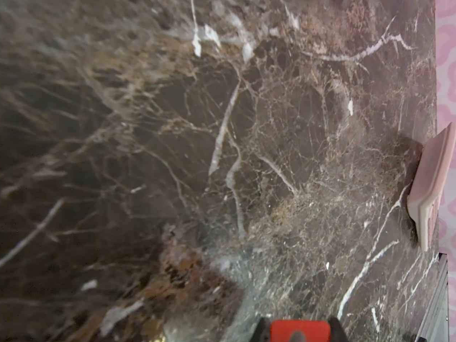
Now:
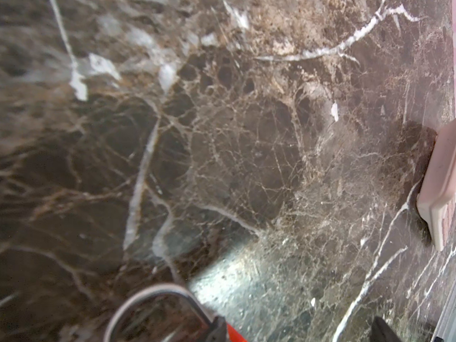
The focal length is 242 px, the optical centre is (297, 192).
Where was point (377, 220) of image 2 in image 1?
[377, 209]
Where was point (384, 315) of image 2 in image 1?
[379, 300]
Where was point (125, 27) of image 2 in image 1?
[227, 11]
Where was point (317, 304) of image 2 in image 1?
[330, 268]
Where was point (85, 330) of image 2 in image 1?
[178, 231]
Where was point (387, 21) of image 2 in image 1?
[389, 44]
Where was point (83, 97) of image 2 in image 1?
[198, 54]
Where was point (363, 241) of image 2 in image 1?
[366, 223]
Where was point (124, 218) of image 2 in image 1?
[211, 150]
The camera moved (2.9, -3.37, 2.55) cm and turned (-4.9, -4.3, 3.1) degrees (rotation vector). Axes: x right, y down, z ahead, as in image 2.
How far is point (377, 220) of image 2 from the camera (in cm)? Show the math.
In image 1: (377, 209)
Lens distortion: small
Corrected for the turn = (377, 209) rotated by (4.9, 4.3, -3.1) degrees = (398, 183)
Parallax in y = 183 - 220 = -37 px
Pixels from centre = 183 - 192 = -9 px
Depth = (focal length · move down - pixels from centre · move ahead) / parallax = (242 · (-3.37) - (-9) · 2.55) / (-37) = (-815.54 - (-22.95)) / (-37) = -792.59 / (-37) = 21.4 cm
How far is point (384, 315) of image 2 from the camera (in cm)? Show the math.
In image 1: (379, 300)
Lens distortion: small, but non-square pixels can throw off triangulation
Depth ≈ 24.4 cm
